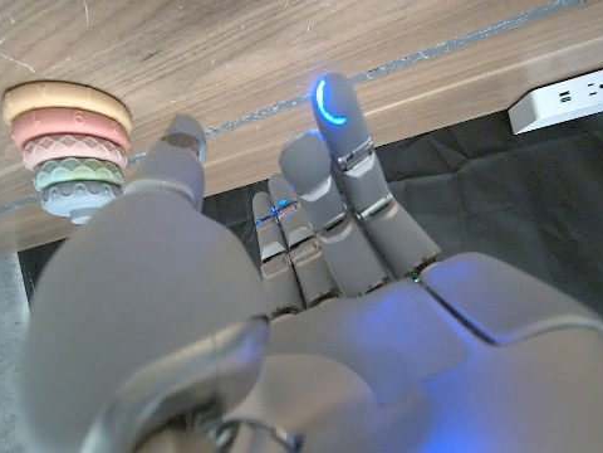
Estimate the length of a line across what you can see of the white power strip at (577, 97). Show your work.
Physical size ≈ 5.6 cm
Edges: (572, 78), (583, 115)
Size in pixels = √((583 − 572)² + (115 − 78)²) = 39 px
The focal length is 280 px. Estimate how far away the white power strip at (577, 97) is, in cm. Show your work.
Depth = focal length × physical size / size in pixels = 280 × 5.6 / 39 = 40.2 cm
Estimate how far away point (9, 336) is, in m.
0.80
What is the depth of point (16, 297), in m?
0.83
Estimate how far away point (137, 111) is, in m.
0.28
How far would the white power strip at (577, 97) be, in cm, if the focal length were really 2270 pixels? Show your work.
Depth = focal length × physical size / size in pixels = 2270 × 5.6 / 39 = 325.9 cm
